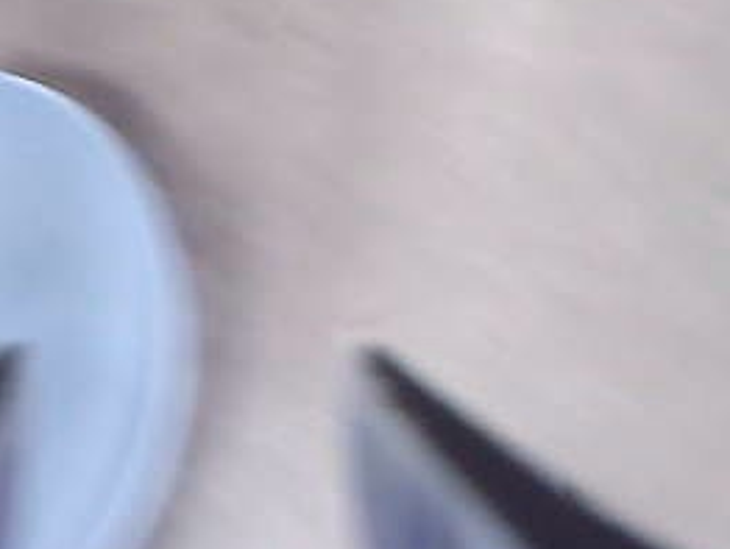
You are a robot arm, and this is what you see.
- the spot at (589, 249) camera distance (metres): 0.37
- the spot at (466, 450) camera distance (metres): 0.11
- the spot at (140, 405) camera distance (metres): 0.41
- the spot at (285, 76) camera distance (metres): 0.41
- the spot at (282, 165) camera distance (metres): 0.41
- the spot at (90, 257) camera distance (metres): 0.43
